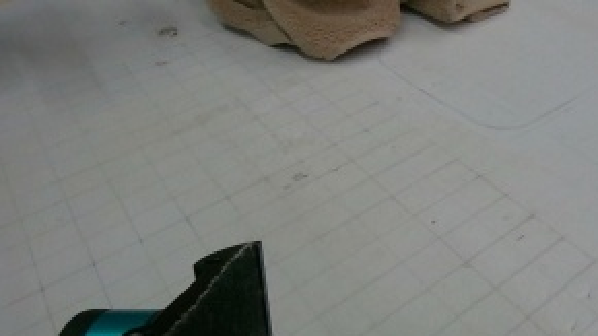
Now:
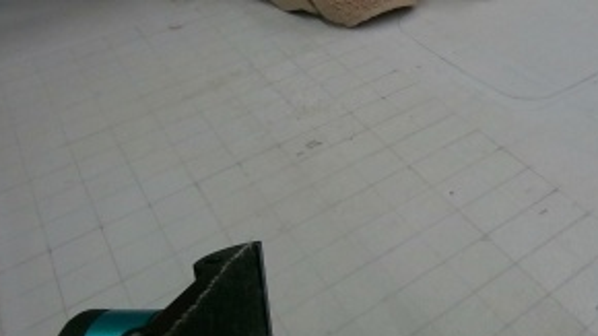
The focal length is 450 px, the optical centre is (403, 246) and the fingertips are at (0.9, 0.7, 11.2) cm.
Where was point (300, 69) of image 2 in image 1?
[285, 103]
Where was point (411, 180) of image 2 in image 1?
[394, 210]
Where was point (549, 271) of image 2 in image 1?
[527, 294]
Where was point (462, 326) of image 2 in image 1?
out of view
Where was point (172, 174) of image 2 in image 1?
[162, 209]
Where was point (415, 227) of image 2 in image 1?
[400, 256]
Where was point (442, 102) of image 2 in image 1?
[422, 132]
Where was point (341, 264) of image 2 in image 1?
[329, 294]
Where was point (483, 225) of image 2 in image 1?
[464, 252]
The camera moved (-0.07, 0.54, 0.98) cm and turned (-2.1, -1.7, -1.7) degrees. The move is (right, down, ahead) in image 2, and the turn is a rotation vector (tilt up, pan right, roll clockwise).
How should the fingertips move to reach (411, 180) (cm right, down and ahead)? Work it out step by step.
In image 1: (394, 210)
Lens distortion: small
With the camera's turn undone = (394, 210) rotated by (2.1, 1.7, 1.7) degrees = (409, 193)
Disparity in y = 193 − 180 = 13 px
Pixels from centre = 193 − 246 = -53 px
Depth = (focal length × move down − pixels from centre × move ahead) / disparity = (450 × 0.54 − (-53) × 0.98) / 13 = (243 − (-51.94)) / 13 = 294.94 / 13 = 22.7 cm
Right of the camera = (x − centre x) × depth / focal length = (411 − 403) × 22.7 / 450 = 0.4 cm
Down from the camera = (y − centre y) × depth / focal length = (180 − 246) × 22.7 / 450 = -3.3 cm
From the fingertips = (right, down, depth) − fingertips = (0.4, -3.3, 22.7) − (0.9, 0.7, 11.2) = (-0.5, -4.0, 11.5) cm
Between the fingers? no
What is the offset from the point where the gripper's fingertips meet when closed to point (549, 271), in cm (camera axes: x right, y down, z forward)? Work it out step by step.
In image 1: (527, 294)
Lens distortion: small
With the camera's turn undone = (527, 294) rotated by (2.1, 1.7, 1.7) degrees = (540, 282)
Disparity in y = 282 − 271 = 11 px
Pixels from centre = 282 − 246 = 36 px
Depth = (focal length × move down − pixels from centre × move ahead) / disparity = (450 × 0.54 − 36 × 0.98) / 11 = (243 − 35.28) / 11 = 207.72 / 11 = 18.9 cm
Right of the camera = (x − centre x) × depth / focal length = (549 − 403) × 18.9 / 450 = 6.1 cm
Down from the camera = (y − centre y) × depth / focal length = (271 − 246) × 18.9 / 450 = 1.0 cm
From the fingertips = (right, down, depth) − fingertips = (6.1, 1.0, 18.9) − (0.9, 0.7, 11.2) = (5.2, 0.3, 7.7) cm
Between the fingers? no
